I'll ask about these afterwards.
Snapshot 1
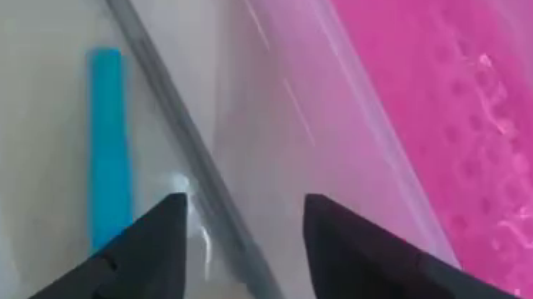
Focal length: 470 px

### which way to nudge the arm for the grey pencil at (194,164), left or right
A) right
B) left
B

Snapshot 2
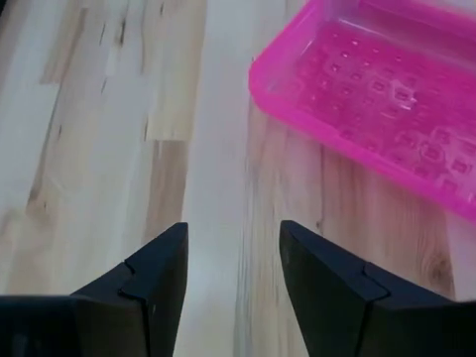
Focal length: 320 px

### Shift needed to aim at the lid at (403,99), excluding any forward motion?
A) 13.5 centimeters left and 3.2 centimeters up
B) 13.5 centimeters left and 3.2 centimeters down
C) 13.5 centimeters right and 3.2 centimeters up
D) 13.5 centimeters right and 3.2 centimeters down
C

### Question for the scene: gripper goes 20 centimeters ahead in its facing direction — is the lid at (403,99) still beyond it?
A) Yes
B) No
B

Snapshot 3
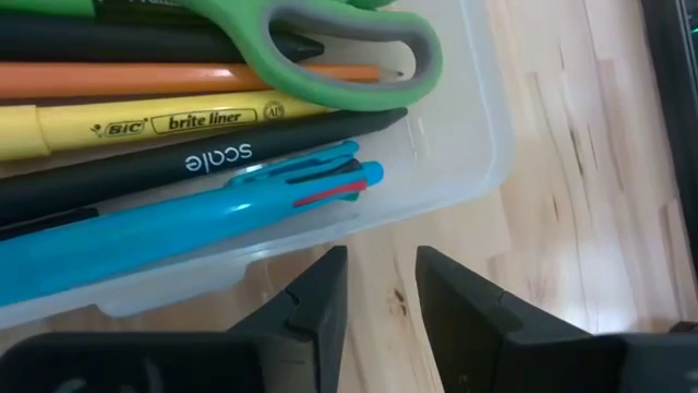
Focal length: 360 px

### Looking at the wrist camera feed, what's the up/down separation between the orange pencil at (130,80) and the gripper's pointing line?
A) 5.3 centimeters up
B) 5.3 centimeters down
A

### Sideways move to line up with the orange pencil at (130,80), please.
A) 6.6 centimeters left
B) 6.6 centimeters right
A

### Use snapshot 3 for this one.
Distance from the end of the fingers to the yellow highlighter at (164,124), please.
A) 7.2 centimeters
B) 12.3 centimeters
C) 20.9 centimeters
A

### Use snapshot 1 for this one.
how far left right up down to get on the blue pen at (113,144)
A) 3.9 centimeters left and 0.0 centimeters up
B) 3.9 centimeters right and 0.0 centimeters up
A

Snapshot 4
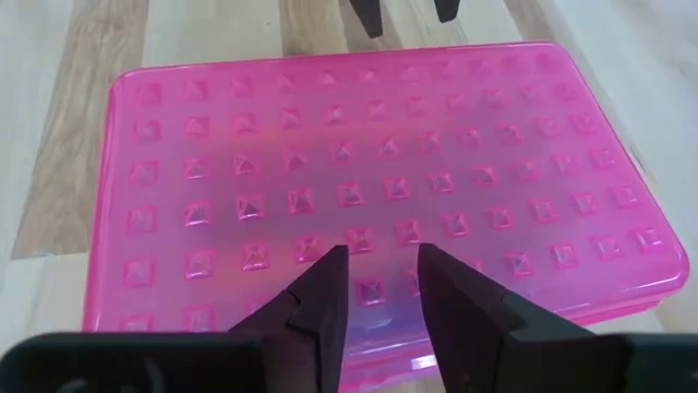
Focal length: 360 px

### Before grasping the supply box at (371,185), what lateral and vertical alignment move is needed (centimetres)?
0.3 centimeters left and 1.5 centimeters up.

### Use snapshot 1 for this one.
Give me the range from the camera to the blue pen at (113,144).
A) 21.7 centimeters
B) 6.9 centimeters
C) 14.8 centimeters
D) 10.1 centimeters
C

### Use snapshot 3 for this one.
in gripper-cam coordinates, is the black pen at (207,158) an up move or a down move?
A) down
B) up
B

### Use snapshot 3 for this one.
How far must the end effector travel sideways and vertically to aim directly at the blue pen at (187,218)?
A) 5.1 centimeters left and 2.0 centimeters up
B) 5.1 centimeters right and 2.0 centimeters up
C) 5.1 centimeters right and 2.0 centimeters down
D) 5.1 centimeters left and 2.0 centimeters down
A

